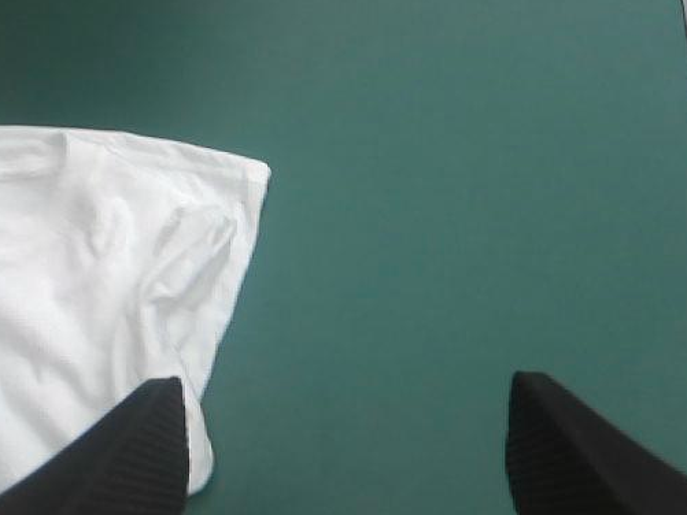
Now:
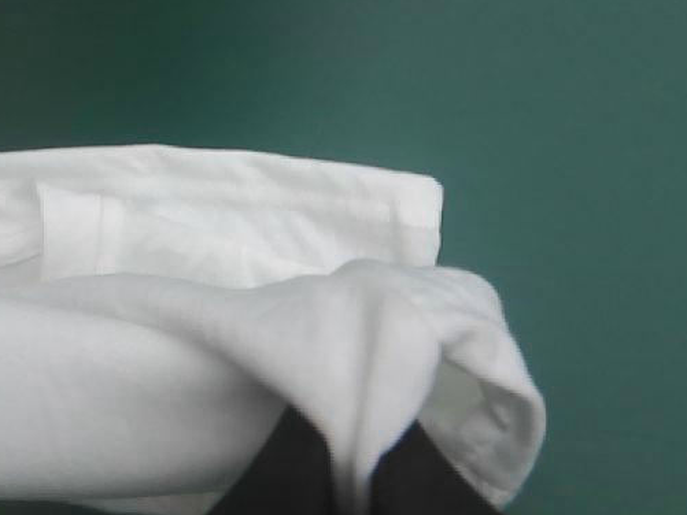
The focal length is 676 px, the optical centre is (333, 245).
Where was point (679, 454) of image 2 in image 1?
[360, 333]
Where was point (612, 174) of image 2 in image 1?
[335, 203]
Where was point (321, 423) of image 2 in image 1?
moved
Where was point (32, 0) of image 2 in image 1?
[23, 94]
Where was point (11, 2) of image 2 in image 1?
[10, 94]
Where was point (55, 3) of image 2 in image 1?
[37, 97]
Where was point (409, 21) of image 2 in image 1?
[237, 123]
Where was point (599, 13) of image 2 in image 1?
[332, 128]
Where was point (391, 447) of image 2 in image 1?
on the gripper
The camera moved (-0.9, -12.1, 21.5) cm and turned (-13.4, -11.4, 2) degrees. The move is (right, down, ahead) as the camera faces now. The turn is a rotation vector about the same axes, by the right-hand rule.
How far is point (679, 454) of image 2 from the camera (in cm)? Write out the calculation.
Match in image 1: (360, 333)
Lens distortion: small
Corrected for the turn = (360, 333) rotated by (13.4, 11.4, -2) degrees = (498, 170)
Parallax in y = 170 - 454 = -284 px
Pixels from centre = 170 - 245 = -75 px
Depth = (focal length * move down - pixels from centre * move ahead) / parallax = (676 * (-12.1) - (-75) * 21.5) / (-284) = (-8179.6 - (-1612.5)) / (-284) = -6567.1 / (-284) = 23.1 cm
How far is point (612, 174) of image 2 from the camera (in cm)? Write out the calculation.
Match in image 1: (335, 203)
Lens distortion: small
Corrected for the turn = (335, 203) rotated by (13.4, 11.4, -2) degrees = (471, 33)
Parallax in x = 471 - 612 = -141 px
Pixels from centre = 471 - 333 = 138 px
Depth = (focal length * move right - pixels from centre * move ahead) / parallax = (676 * (-0.9) - 138 * 21.5) / (-141) = (-608.4 - 2967) / (-141) = -3575.4 / (-141) = 25.4 cm
